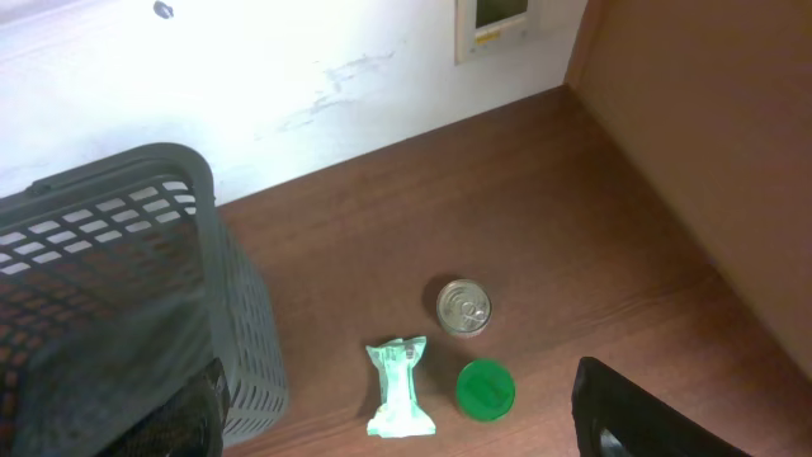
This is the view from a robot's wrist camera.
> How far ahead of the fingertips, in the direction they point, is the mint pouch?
about 28 cm
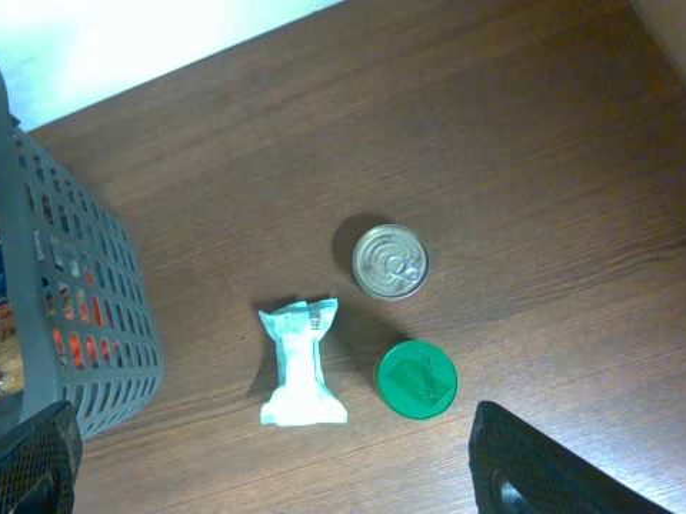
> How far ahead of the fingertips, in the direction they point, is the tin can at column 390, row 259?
about 35 cm
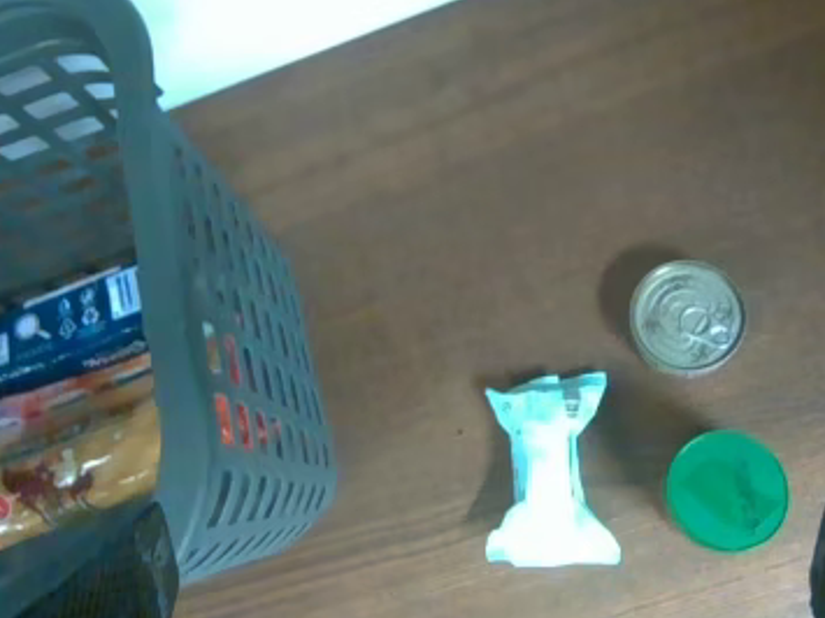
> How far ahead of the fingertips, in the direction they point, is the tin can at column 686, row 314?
about 37 cm
